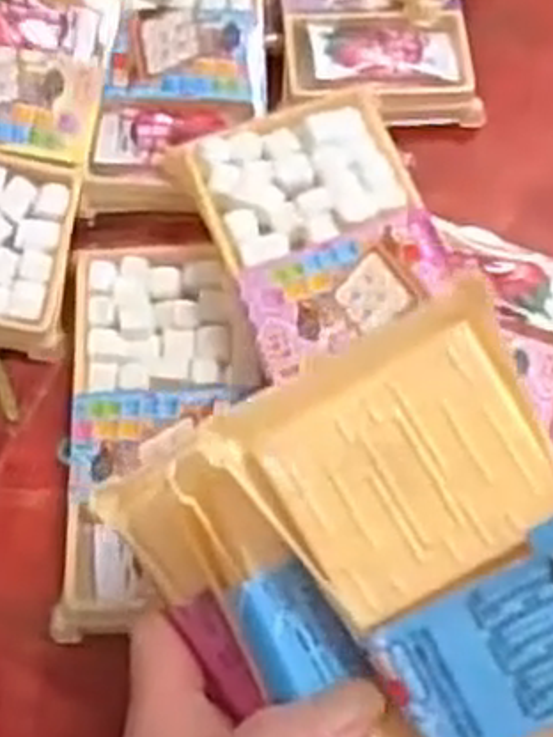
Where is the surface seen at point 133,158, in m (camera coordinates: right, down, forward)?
(-0.052, -0.076, 0.457)

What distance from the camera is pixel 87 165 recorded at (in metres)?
0.457

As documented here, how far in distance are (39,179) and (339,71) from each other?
0.386 ft

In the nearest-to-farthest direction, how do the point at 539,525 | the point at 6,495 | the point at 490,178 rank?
the point at 539,525 < the point at 6,495 < the point at 490,178

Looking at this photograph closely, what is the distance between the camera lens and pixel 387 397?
1.032 ft

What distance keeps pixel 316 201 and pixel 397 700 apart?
0.179 meters

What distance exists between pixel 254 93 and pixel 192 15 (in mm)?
39

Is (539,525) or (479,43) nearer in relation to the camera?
(539,525)

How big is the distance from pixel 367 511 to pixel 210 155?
0.174 meters

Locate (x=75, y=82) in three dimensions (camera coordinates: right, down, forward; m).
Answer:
(-0.072, -0.102, 0.448)

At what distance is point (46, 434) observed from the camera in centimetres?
43.9

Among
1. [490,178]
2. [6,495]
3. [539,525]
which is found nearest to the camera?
[539,525]

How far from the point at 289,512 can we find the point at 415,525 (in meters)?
0.031

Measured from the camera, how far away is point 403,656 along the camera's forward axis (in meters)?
0.317

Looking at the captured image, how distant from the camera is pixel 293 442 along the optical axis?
0.319 meters

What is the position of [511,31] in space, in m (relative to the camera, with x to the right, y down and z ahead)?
(0.094, -0.136, 0.509)

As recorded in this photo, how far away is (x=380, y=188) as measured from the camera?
1.417 feet

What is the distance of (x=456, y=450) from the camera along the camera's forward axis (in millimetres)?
314

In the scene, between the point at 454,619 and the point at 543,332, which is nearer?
the point at 454,619

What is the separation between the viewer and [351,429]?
316mm

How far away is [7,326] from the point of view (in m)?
0.442

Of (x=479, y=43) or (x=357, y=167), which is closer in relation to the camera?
(x=357, y=167)

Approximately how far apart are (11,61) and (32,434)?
5.16 inches
